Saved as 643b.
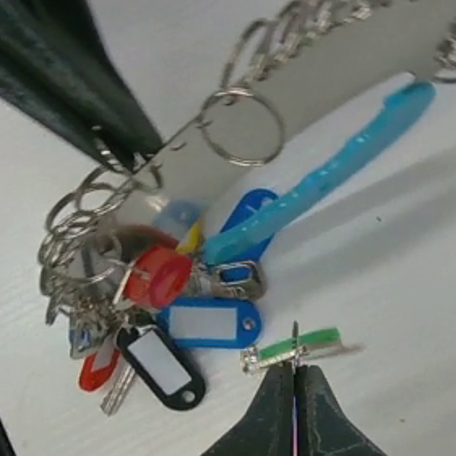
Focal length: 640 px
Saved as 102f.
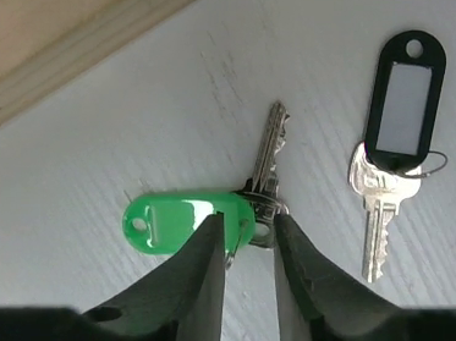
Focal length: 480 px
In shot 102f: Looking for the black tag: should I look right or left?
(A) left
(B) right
B
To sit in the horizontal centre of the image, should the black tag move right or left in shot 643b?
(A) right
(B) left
A
